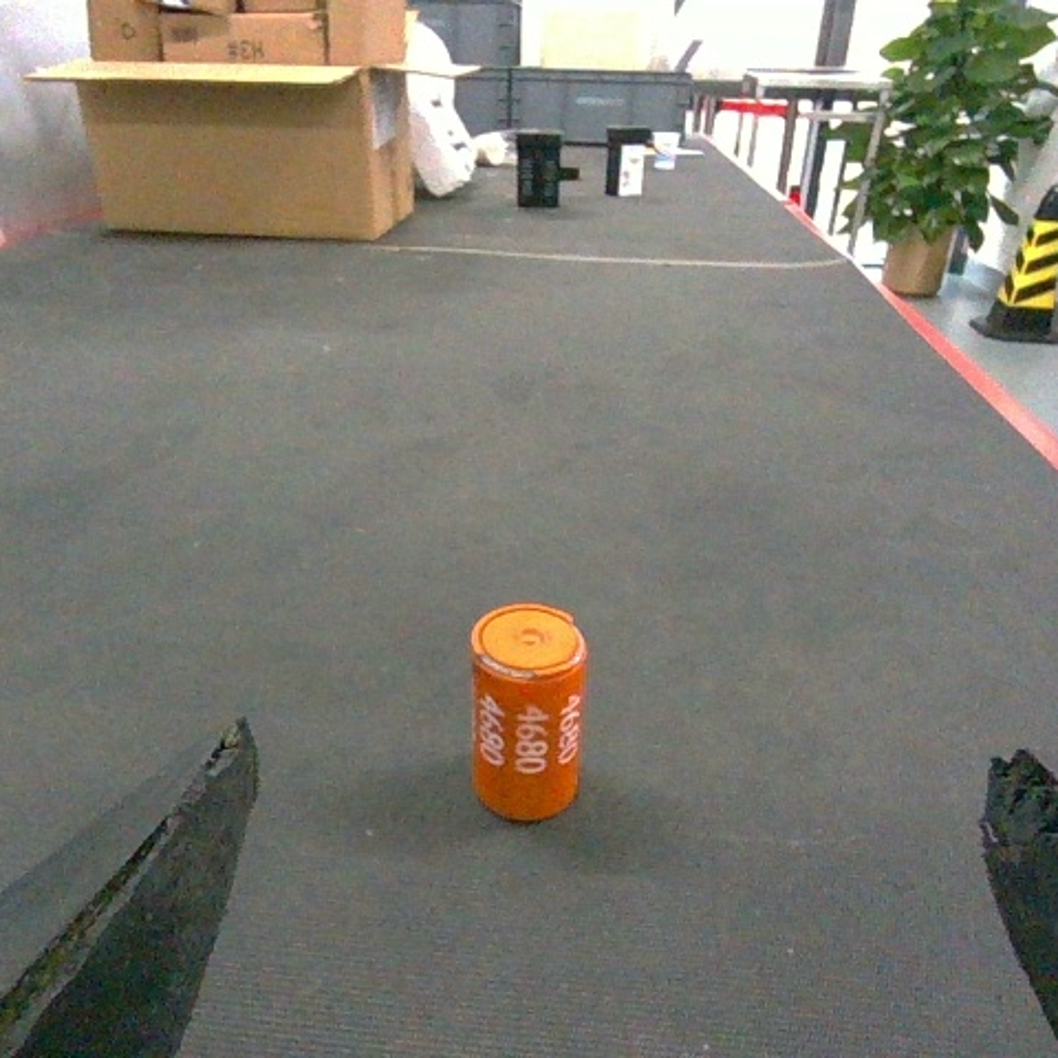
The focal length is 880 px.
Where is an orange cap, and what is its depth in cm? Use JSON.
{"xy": [527, 713], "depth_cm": 33.6}
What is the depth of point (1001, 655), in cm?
47.4
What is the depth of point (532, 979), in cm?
30.6
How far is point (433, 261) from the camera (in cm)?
129.5
